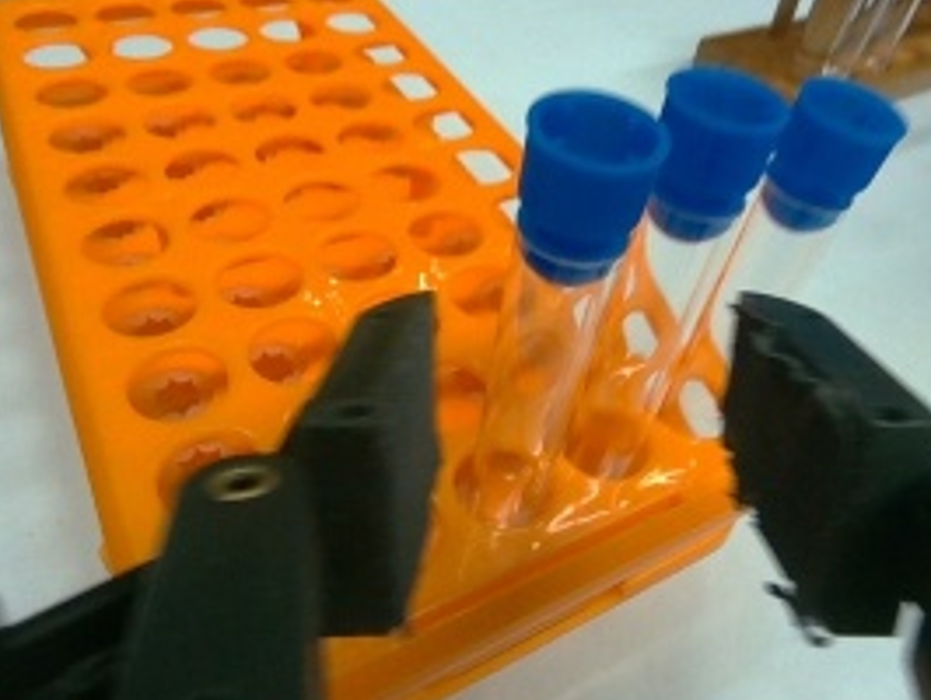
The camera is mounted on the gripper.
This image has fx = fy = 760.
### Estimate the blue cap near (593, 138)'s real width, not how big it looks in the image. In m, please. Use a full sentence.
The true width of the blue cap near (593, 138) is 0.014 meters.

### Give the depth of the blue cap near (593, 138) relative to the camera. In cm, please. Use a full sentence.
The blue cap near (593, 138) has a depth from the camera of 8.8 centimeters.

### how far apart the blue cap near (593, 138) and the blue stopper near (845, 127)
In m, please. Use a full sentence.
As the crow flies, the blue cap near (593, 138) to the blue stopper near (845, 127) is 0.043 meters.

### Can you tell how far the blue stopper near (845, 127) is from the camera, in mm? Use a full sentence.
Measured from the camera, the blue stopper near (845, 127) is 107 millimeters away.

